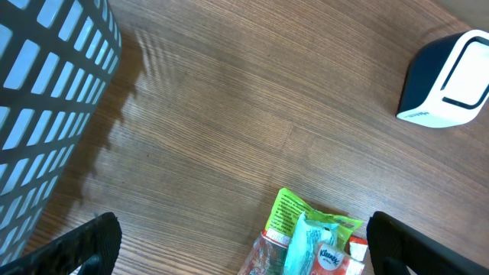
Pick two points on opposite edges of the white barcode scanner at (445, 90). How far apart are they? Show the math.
True size: about 13.4 cm
Endpoints: (436, 127), (460, 34)
Size in pixels = sqrt((460 - 436)^2 + (127 - 34)^2) = 96 px
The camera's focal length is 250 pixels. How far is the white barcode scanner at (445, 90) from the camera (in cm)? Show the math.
Distance = focal length * true size / size in pixels = 250 * 13.4 / 96 = 34.9 cm
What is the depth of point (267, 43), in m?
0.348
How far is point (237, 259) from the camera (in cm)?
34.8
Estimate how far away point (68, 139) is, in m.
0.260
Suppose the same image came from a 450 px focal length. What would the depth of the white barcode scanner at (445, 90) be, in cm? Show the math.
Distance = focal length * true size / size in pixels = 450 * 13.4 / 96 = 62.8 cm
